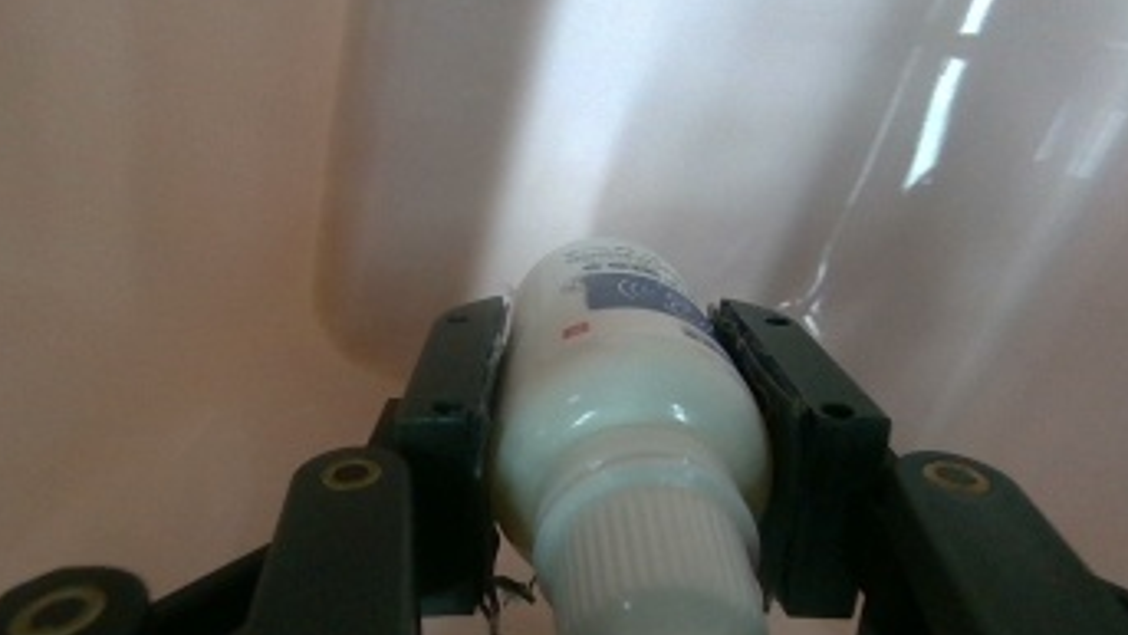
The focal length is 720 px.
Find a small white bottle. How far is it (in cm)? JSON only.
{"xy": [629, 455], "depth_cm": 6.9}
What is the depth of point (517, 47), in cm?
13.3
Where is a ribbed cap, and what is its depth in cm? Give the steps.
Location: (642, 567)
Edges: (558, 620), (756, 594)
Size in the image = sqrt((756 - 558)**2 + (620 - 594)**2) = 200 px
Actual size ~ 1.7 cm
Distance from the camera = focal length * actual size / size in the image = 720 * 1.7 / 200 = 6.1 cm
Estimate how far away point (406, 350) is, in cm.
16.1
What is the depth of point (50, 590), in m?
0.058
